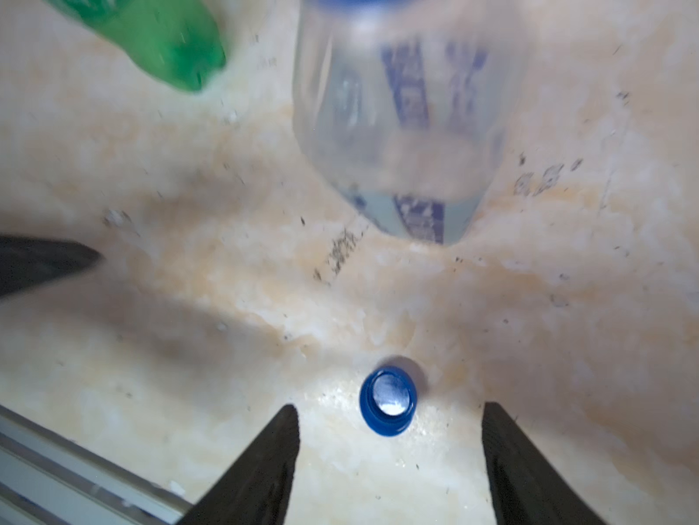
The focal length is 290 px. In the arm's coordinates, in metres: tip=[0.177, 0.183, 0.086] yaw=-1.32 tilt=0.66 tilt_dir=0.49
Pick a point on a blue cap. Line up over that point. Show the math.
Blue cap: pixel (386, 394)
Where the gripper would land: (417, 375)
Gap right in the picture ≈ -0.017 m
Gap up in the picture ≈ -0.011 m
Picture right, in the arm's axes = (cos(yaw), sin(yaw)) = (cos(-1.32), sin(-1.32)) = (0.248, -0.969)
Picture up, in the arm's axes = (-sin(yaw), cos(yaw)) = (0.969, 0.248)
Move = gap right * picture right + gap up * picture up = -0.017 * (0.248, -0.969) + (-0.011) * (0.969, 0.248) = (-0.015, 0.014) m
Target = tip + move = (0.177, 0.183) + (-0.015, 0.014) = (0.162, 0.197) m
Length of the move = sqrt((-0.015)^2 + 0.014^2) = 0.021 m
Lined up to begin with (within 0.02 m)? 0.021 >= 0.02, so no
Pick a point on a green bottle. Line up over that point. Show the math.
Green bottle: pixel (165, 33)
Where the gripper would land: (417, 375)
Gap right in the picture ≈ -0.150 m
Gap up in the picture ≈ 0.192 m
Picture right, in the arm's axes = (cos(yaw), sin(yaw)) = (cos(-1.32), sin(-1.32)) = (0.248, -0.969)
Picture up, in the arm's axes = (-sin(yaw), cos(yaw)) = (0.969, 0.248)
Move = gap right * picture right + gap up * picture up = -0.150 * (0.248, -0.969) + 0.192 * (0.969, 0.248) = (0.149, 0.193) m
Target = tip + move = (0.177, 0.183) + (0.149, 0.193) = (0.326, 0.376) m
Length of the move = sqrt(0.149^2 + 0.193^2) = 0.244 m
Lined up to begin with (within 0.02 m)? 0.244 >= 0.02, so no
